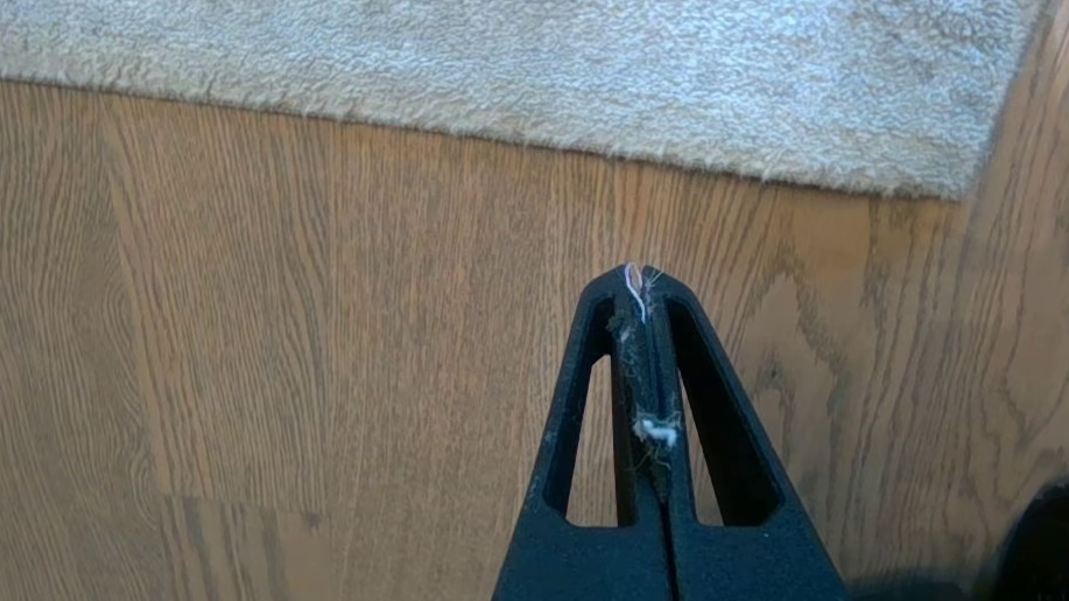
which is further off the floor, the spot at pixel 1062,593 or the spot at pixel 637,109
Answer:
the spot at pixel 1062,593
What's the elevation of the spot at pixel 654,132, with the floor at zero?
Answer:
0.021 metres
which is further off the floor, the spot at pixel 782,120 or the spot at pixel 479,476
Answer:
the spot at pixel 782,120
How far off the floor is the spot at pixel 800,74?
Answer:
0.021 metres
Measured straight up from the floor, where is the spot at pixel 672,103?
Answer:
0.020 metres
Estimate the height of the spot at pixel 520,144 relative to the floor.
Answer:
0.000 metres
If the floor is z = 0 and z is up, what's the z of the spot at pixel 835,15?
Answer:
0.018 metres
